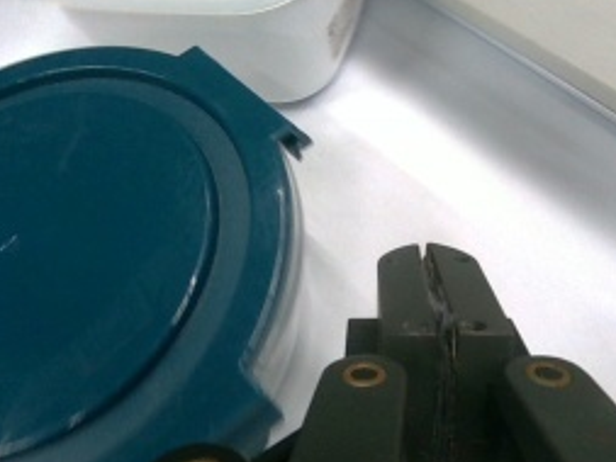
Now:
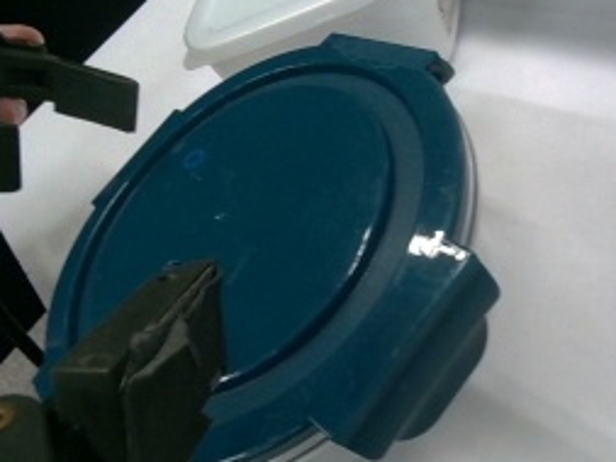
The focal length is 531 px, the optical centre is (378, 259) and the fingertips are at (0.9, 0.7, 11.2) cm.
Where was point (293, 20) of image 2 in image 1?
[164, 0]
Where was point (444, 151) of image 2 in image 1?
[259, 278]
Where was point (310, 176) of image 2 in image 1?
[122, 229]
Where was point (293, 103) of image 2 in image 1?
[130, 121]
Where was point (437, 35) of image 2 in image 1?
[320, 59]
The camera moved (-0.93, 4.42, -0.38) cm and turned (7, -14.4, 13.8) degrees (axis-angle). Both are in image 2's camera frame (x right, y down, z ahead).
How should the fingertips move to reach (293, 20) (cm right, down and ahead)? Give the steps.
Match in image 1: (164, 0)
Lens distortion: small
Corrected for the turn = (164, 0) rotated by (-7, 14.4, -13.8) degrees = (272, 127)
Disparity in y = 127 - 20 = 107 px
Pixels from centre = 127 - 259 = -132 px
Depth = (focal length * move down - pixels from centre * move ahead) / disparity = (531 * 4.42 - (-132) * (-0.38)) / 107 = (2347.02 - 50.16) / 107 = 2296.86 / 107 = 21.5 cm
Right of the camera = (x - centre x) * depth / focal length = (293 - 378) * 21.5 / 531 = -3.4 cm
Down from the camera = (y - centre y) * depth / focal length = (20 - 259) * 21.5 / 531 = -9.7 cm
Offset = (right, down, depth) - fingertips = (-3.4, -9.7, 21.5) - (0.9, 0.7, 11.2) = (-4.3, -10.4, 10.3) cm
Between the fingers? no
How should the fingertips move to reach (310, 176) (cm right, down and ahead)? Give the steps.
Match in image 1: (122, 229)
Lens distortion: small
Corrected for the turn = (122, 229) rotated by (-7, 14.4, -13.8) degrees = (277, 336)
Disparity in y = 336 - 176 = 160 px
Pixels from centre = 336 - 259 = 77 px
Depth = (focal length * move down - pixels from centre * move ahead) / disparity = (531 * 4.42 - 77 * (-0.38)) / 160 = (2347.02 - (-29.26)) / 160 = 2376.28 / 160 = 14.9 cm
Right of the camera = (x - centre x) * depth / focal length = (310 - 378) * 14.9 / 531 = -1.9 cm
Down from the camera = (y - centre y) * depth / focal length = (176 - 259) * 14.9 / 531 = -2.3 cm
Offset = (right, down, depth) - fingertips = (-1.9, -2.3, 14.9) - (0.9, 0.7, 11.2) = (-2.8, -3.0, 3.7) cm
Between the fingers? no
